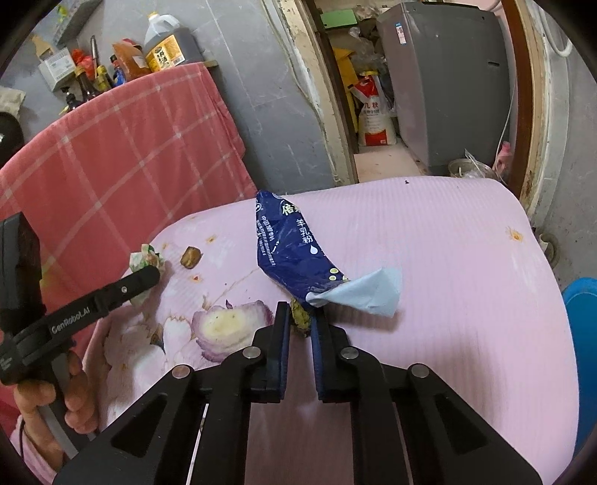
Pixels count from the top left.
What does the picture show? A gripper is at a dark blue wrapper on a pale pink surface, with a piece of onion and other scraps nearby.
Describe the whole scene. Black gripper jaws reach over a pale pink surface holding a dark blue wrapper, a piece of onion and some small scraps. A hand holds another black gripper at the left, near a pink checked cloth. Behind are a grey wall with bottles on a shelf and a doorway showing a large grey appliance.
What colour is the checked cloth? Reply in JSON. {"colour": "pink"}
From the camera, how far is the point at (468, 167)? 734 mm.
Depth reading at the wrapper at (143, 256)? Close to 181 mm.
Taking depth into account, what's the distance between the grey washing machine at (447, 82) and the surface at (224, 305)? Somewhere around 1041 mm.
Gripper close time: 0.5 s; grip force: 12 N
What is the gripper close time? The gripper close time is 0.5 s.
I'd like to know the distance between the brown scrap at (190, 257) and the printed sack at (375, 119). roughly 1426 mm
